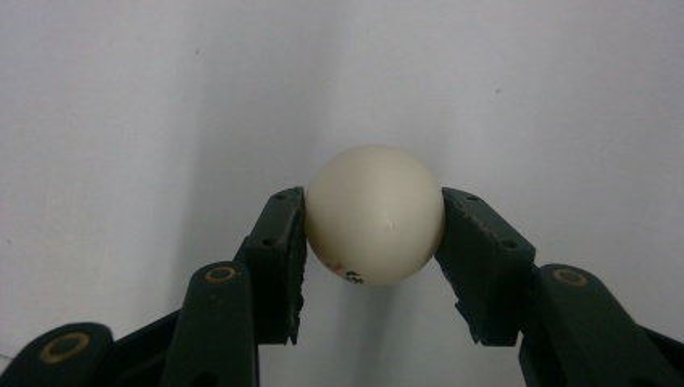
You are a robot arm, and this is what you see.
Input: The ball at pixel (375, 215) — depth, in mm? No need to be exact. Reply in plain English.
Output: It's roughly 76 mm from the lens.
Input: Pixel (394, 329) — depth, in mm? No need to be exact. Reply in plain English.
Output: It's roughly 146 mm from the lens.
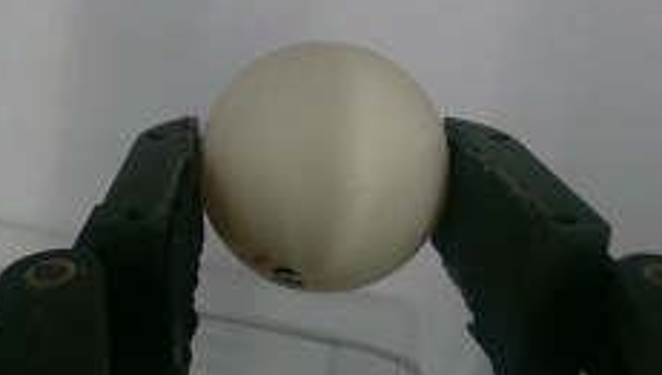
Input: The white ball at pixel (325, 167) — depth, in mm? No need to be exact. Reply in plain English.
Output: It's roughly 76 mm from the lens.
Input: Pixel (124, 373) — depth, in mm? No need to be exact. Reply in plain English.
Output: It's roughly 72 mm from the lens.
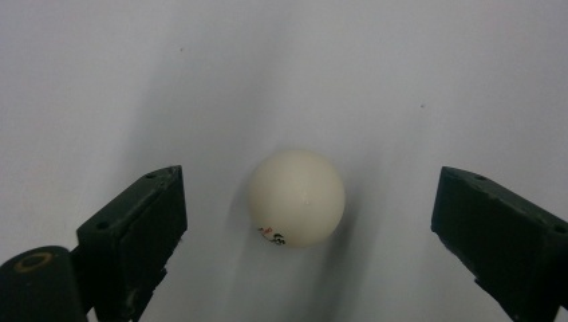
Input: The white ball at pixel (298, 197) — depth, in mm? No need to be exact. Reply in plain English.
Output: It's roughly 106 mm from the lens.
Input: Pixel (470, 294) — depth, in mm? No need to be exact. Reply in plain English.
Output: It's roughly 131 mm from the lens.
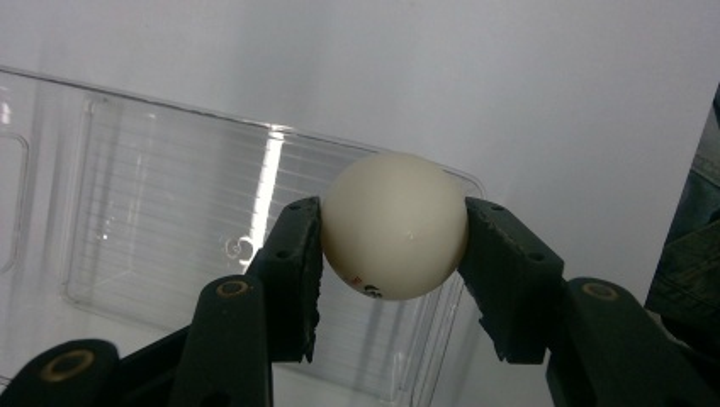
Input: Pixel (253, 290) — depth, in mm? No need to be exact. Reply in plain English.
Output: It's roughly 64 mm from the lens.
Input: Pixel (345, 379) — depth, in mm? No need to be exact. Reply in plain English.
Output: It's roughly 247 mm from the lens.
